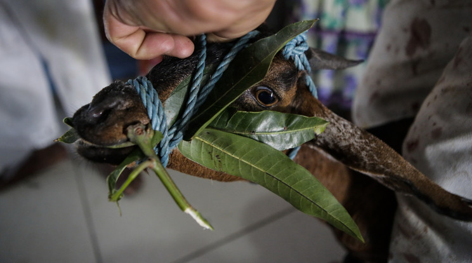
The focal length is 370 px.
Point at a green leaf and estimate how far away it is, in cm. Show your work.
Position in the image: (268, 174)
Edges: (195, 136), (361, 237)
Size in the image = sqrt((361 - 195)**2 + (237 - 136)**2) = 194 px
Actual size ~ 15.0 cm
Distance = focal length * actual size / size in the image = 370 * 15.0 / 194 = 28.6 cm
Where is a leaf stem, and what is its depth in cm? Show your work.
Position in the image: (159, 170)
Edges: (129, 127), (207, 229)
Size in the image = sqrt((207 - 129)**2 + (229 - 127)**2) = 128 px
Actual size ~ 7.8 cm
Distance = focal length * actual size / size in the image = 370 * 7.8 / 128 = 22.5 cm
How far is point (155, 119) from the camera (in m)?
0.265
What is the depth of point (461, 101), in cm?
35.3
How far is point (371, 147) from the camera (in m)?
0.320
